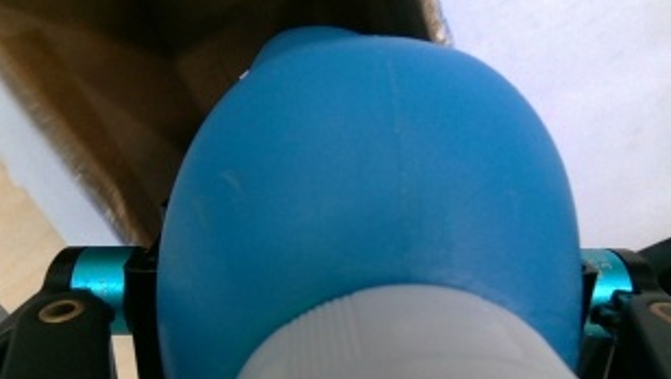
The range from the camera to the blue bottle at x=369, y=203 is 0.076 meters.
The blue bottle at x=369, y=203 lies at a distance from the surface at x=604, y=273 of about 0.060 meters.
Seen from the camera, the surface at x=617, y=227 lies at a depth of 0.339 meters.
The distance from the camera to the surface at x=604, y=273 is 0.104 meters.
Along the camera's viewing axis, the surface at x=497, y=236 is 0.079 meters out.
